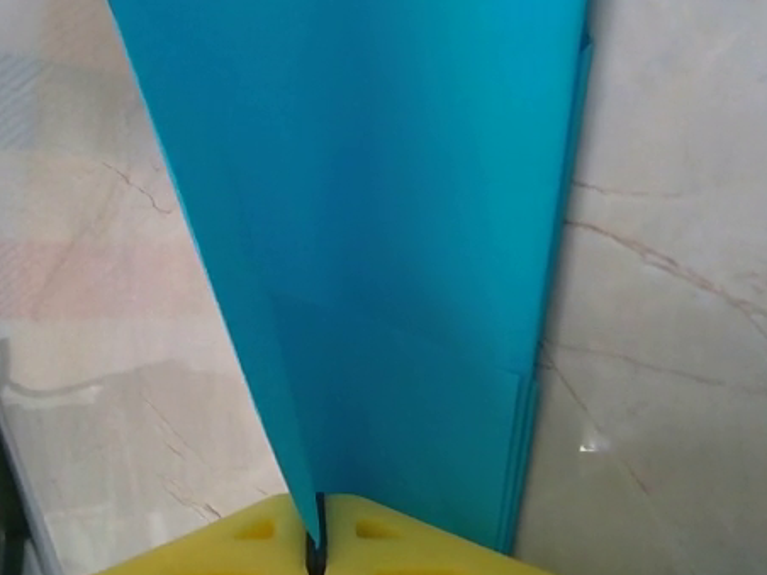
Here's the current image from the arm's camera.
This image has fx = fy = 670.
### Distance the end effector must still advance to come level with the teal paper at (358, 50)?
1.2 inches

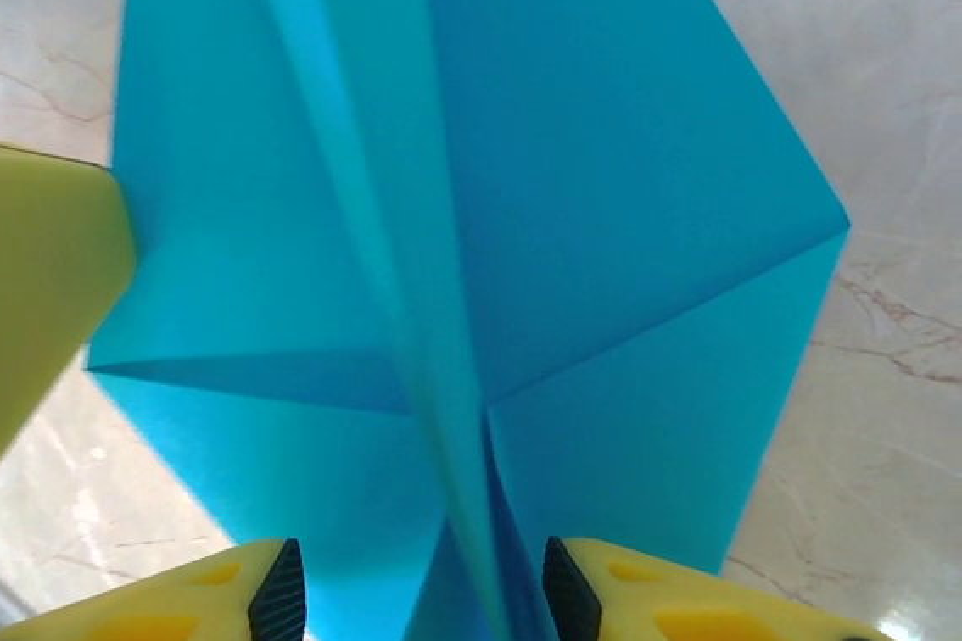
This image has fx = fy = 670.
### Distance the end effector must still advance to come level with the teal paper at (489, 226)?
0.9 inches

